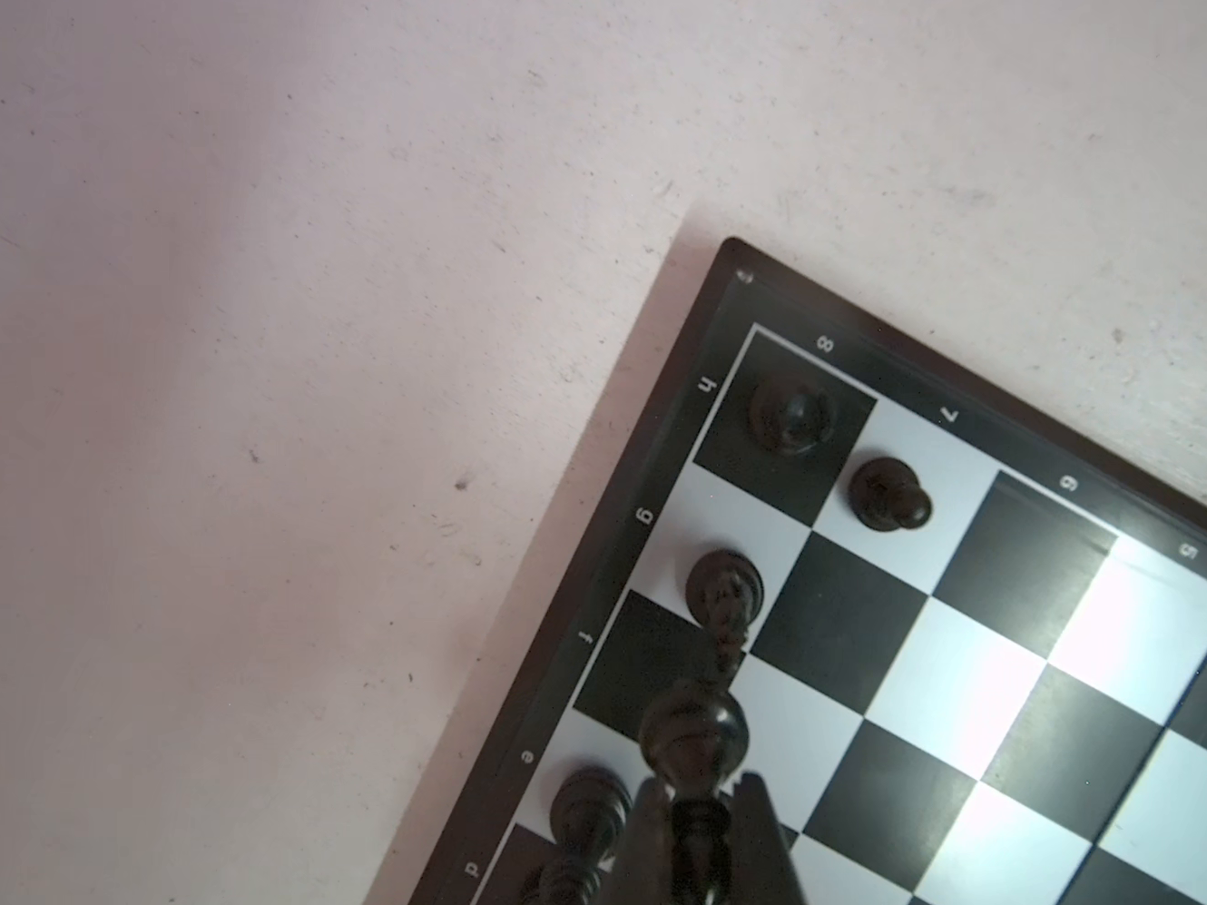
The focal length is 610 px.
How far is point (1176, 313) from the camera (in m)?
0.15
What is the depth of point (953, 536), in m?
0.14
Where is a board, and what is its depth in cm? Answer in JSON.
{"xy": [1129, 770], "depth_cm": 14.6}
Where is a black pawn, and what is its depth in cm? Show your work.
Position in the image: (893, 506)
Edges: (867, 463), (906, 528)
Size in the image = sqrt((906 - 867)^2 + (528 - 463)^2) = 76 px
Real size: about 1.6 cm
Depth = focal length * real size / size in the image = 610 * 1.6 / 76 = 12.8 cm
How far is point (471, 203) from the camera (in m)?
0.15
